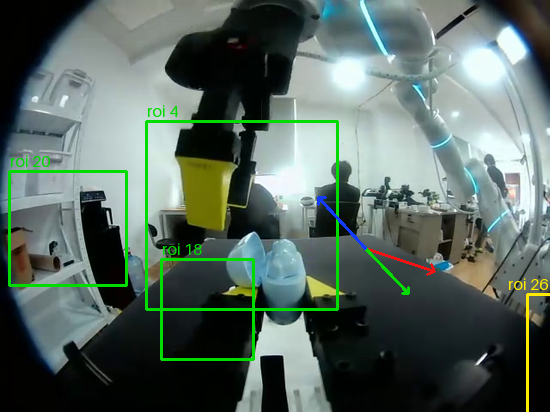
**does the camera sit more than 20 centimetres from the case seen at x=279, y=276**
No

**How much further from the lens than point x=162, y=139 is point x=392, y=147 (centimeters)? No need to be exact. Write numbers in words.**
Sixty centimetres

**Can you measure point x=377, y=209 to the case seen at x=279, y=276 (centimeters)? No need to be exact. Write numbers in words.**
Two hundred fifty-eight centimetres

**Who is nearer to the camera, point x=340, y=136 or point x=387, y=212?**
Point x=387, y=212

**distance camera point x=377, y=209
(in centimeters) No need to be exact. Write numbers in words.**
Two hundred thirty centimetres

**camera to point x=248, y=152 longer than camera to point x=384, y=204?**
No

